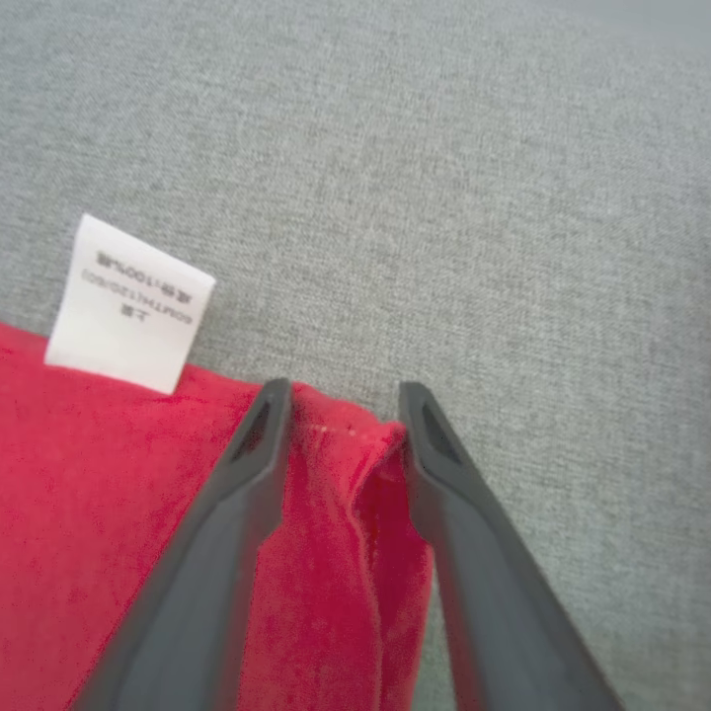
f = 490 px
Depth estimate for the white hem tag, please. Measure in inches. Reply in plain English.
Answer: It's 3.7 inches away.
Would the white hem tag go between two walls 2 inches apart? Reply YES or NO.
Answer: YES
